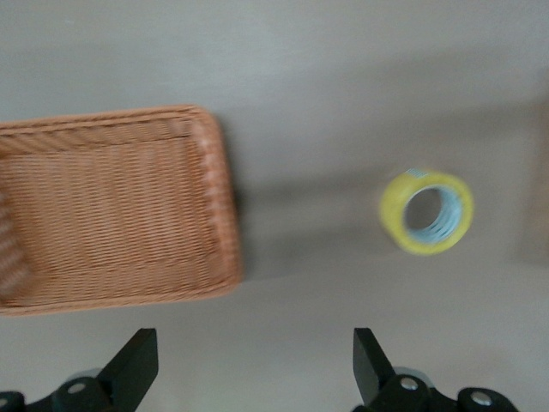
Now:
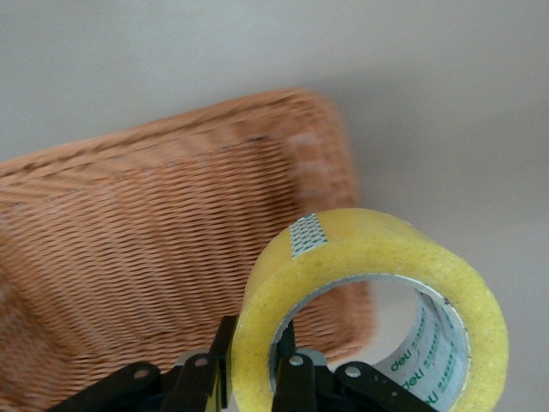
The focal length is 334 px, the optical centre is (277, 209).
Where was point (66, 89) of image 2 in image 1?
[72, 89]
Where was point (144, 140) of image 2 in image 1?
[107, 121]
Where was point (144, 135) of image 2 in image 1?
[107, 117]
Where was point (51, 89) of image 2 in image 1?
[63, 88]
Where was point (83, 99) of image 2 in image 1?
[81, 96]
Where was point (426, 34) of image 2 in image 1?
[291, 88]
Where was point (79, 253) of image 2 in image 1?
[59, 194]
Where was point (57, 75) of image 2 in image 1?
[69, 80]
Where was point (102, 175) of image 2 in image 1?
[83, 142]
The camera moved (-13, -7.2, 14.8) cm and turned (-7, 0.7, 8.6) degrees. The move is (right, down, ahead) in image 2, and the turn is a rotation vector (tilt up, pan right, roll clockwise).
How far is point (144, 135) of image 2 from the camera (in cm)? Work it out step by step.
Match in image 1: (107, 117)
Lens distortion: small
Without the rotation = (107, 117) rotated by (7, -0.7, -8.6) degrees = (80, 99)
Parallax in x = 80 - 144 = -64 px
Pixels from centre = 80 - 277 = -197 px
Depth = (focal length × move right - pixels from centre × move ahead) / parallax = (334 × (-13) - (-197) × 14.8) / (-64) = (-4342 - (-2915.6)) / (-64) = -1426.4 / (-64) = 22.3 cm
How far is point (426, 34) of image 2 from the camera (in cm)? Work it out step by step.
Match in image 1: (291, 88)
Lens distortion: small
Without the rotation = (291, 88) rotated by (7, -0.7, -8.6) degrees = (265, 39)
Parallax in x = 265 - 426 = -161 px
Pixels from centre = 265 - 277 = -12 px
Depth = (focal length × move right - pixels from centre × move ahead) / parallax = (334 × (-13) - (-12) × 14.8) / (-161) = (-4342 - (-177.6)) / (-161) = -4164.4 / (-161) = 25.9 cm
